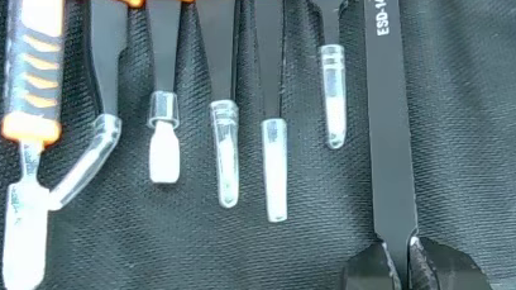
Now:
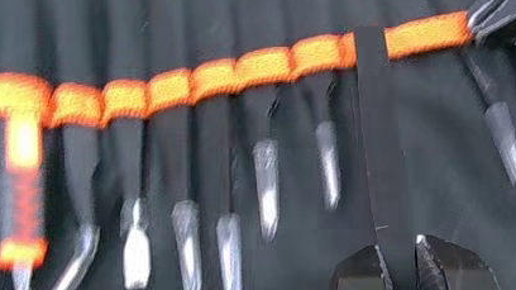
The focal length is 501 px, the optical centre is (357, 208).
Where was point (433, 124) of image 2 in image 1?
[515, 41]
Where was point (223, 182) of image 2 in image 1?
[272, 80]
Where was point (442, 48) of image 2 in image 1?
out of view
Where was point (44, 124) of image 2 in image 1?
out of view
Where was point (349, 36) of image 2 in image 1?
out of view
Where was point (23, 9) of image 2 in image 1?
out of view
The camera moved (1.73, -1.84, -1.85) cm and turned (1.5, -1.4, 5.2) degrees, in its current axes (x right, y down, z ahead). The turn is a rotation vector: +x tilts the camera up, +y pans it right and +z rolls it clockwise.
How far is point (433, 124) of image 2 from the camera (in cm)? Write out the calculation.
Match in image 1: (515, 41)
Lens distortion: small
Corrected for the turn = (515, 41) rotated by (-1.5, 1.4, -5.2) degrees = (512, 40)
Disparity in y = 40 - 124 = -84 px
Pixels from centre = 40 - 208 = -168 px
Depth = (focal length × move down - pixels from centre × move ahead) / disparity = (501 × (-1.84) - (-168) × (-1.85)) / (-84) = (-921.84 - 310.8) / (-84) = -1232.64 / (-84) = 14.7 cm
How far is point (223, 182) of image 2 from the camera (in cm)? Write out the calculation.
Match in image 1: (272, 80)
Lens distortion: small
Corrected for the turn = (272, 80) rotated by (-1.5, 1.4, -5.2) degrees = (274, 102)
Disparity in y = 102 - 182 = -80 px
Pixels from centre = 102 - 208 = -106 px
Depth = (focal length × move down - pixels from centre × move ahead) / disparity = (501 × (-1.84) - (-106) × (-1.85)) / (-80) = (-921.84 - 196.1) / (-80) = -1117.94 / (-80) = 14.0 cm
